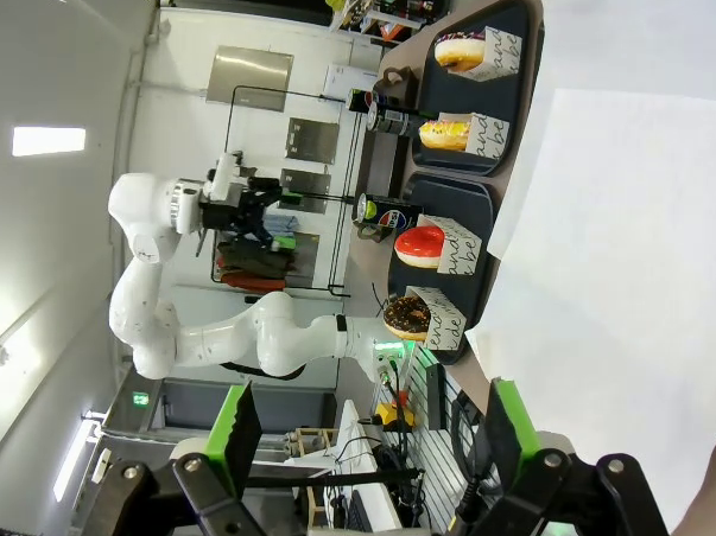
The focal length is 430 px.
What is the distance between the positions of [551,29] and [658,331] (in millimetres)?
338

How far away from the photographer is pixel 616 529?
0.067 metres

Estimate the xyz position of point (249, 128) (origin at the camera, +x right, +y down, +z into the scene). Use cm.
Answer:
(-102.2, -131.9, 383.8)

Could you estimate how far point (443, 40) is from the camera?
514 millimetres

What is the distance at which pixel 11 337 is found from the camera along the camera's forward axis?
2.093m

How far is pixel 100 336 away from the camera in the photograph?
11.231 ft

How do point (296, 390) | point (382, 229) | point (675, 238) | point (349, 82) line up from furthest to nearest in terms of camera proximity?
point (296, 390)
point (349, 82)
point (382, 229)
point (675, 238)

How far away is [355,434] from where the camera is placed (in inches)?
48.71

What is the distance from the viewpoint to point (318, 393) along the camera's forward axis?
15.014 feet

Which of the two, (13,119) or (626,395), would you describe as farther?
(13,119)

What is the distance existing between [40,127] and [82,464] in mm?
2639

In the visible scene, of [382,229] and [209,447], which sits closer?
[209,447]

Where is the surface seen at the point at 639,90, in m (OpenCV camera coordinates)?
(0.239, -0.152, 0.289)

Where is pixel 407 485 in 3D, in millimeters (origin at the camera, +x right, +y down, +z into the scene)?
(127, 559, 1001)

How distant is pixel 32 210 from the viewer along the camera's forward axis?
2.315 metres

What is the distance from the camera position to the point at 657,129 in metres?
0.274

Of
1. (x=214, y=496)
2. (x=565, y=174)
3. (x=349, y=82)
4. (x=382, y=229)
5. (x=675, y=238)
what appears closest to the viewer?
(x=214, y=496)

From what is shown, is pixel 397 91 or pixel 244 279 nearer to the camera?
pixel 397 91

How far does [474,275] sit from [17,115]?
2.863 metres

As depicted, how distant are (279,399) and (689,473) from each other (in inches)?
181.74

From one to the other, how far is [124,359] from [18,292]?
6.234ft

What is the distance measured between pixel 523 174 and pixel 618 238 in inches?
5.82

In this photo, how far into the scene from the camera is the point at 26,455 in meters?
2.119
